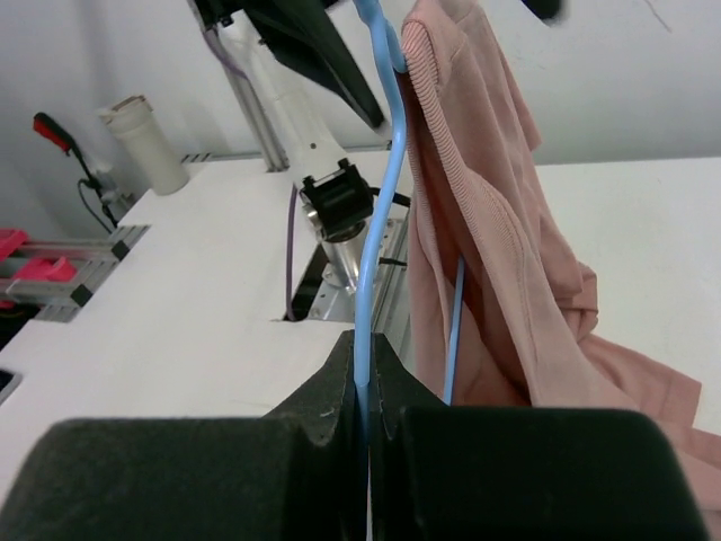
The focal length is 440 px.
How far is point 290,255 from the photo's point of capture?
2.236ft

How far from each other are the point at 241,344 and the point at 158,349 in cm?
13.2

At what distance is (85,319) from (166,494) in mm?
816

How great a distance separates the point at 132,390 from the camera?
0.581m

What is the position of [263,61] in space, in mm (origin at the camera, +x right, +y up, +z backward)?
(-109, 224, -465)

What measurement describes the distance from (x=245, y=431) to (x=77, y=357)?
29.87 inches

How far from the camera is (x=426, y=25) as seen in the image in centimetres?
12.8

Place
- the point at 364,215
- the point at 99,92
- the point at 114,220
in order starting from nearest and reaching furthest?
the point at 364,215, the point at 99,92, the point at 114,220

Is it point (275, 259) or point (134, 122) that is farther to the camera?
point (134, 122)

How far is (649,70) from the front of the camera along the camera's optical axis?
2.189 feet

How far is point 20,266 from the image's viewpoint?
33.72 inches

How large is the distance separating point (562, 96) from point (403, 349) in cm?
51.5

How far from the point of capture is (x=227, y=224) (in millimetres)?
803

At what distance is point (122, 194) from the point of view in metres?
1.210

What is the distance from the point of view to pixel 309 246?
2.295 ft

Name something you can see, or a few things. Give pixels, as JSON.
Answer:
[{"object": "hanger", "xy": [377, 214]}, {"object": "t-shirt", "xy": [484, 225]}]

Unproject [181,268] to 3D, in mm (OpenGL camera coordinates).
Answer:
(-311, 8, -745)

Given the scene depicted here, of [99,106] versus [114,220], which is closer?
[99,106]
